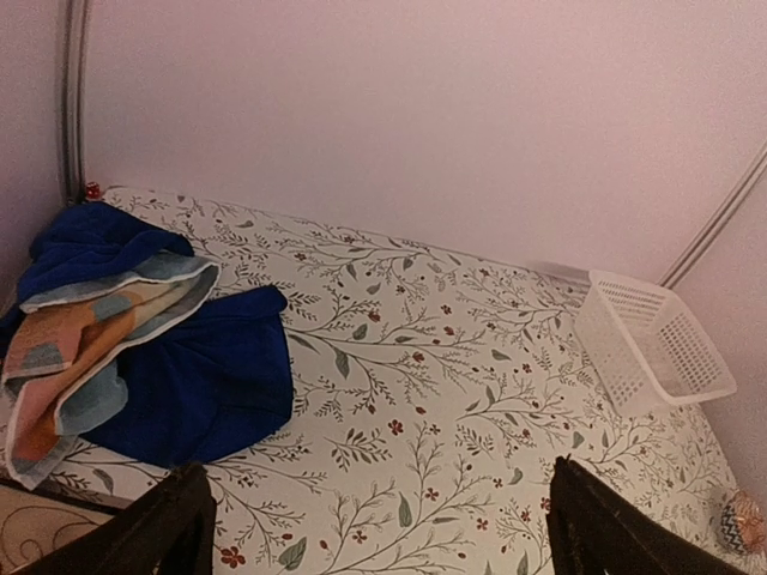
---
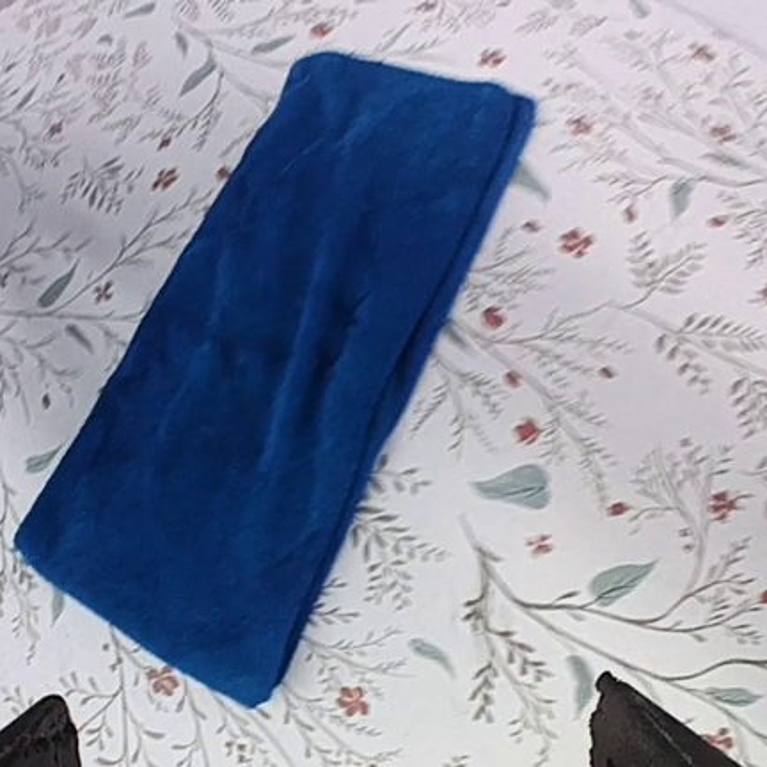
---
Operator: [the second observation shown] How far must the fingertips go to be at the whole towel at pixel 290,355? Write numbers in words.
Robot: Twenty centimetres.
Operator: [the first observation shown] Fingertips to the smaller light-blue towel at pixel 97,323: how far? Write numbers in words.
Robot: Thirty-three centimetres.
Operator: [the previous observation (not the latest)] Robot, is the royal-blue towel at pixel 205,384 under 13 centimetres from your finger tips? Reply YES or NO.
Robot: NO.
